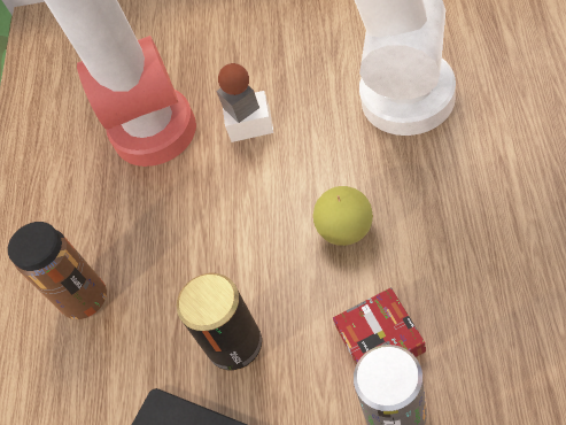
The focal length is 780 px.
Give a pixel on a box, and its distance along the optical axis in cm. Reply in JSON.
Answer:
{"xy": [378, 326], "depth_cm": 86.1}

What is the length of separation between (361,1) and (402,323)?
0.364 meters

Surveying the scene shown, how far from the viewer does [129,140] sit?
1065mm

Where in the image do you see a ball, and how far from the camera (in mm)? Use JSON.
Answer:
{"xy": [233, 78], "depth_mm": 993}

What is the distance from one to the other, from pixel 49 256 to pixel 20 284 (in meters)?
0.182

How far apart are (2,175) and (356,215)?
0.522 meters

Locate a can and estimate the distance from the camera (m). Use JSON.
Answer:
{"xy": [392, 393], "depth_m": 0.722}

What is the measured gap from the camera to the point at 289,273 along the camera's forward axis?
95.1 cm

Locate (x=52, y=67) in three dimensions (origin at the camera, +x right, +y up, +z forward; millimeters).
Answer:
(-346, 219, 1219)

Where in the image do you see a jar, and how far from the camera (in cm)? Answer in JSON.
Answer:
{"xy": [56, 270], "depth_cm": 87.7}

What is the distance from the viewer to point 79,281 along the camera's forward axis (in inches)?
36.10

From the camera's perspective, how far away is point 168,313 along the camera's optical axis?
37.58 inches

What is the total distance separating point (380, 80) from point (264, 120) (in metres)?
0.174

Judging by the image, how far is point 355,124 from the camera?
105.3 cm

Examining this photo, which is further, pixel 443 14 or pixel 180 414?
pixel 443 14

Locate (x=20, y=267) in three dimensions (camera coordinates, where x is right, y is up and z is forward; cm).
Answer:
(-28.1, -5.9, 86.5)

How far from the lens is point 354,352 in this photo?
0.850 m

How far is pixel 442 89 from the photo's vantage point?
1013 millimetres

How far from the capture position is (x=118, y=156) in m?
1.100
